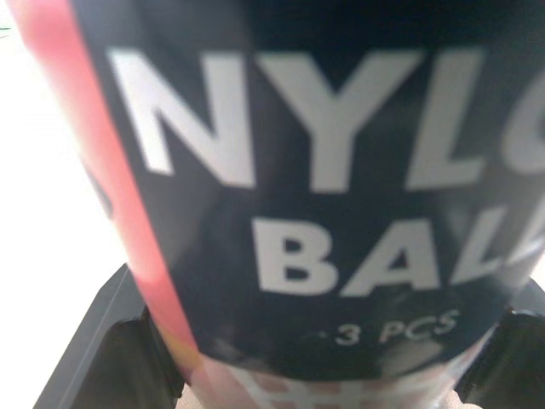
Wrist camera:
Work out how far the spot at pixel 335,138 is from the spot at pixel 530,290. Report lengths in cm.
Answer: approx. 5.1 centimeters
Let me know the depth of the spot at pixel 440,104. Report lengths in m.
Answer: approx. 0.039 meters
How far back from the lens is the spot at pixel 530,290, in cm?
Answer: approx. 6.2 centimeters
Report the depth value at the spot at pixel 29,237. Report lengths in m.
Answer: approx. 0.152 meters
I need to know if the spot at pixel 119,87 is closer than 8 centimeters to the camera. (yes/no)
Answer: yes
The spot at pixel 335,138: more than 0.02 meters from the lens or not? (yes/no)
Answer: yes
